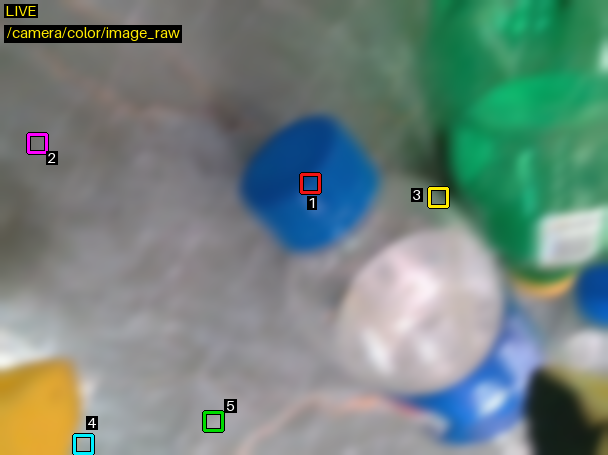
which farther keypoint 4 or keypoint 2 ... keypoint 4
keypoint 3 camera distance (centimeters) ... 13.2
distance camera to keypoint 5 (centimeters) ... 16.2
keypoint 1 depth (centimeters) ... 10.8
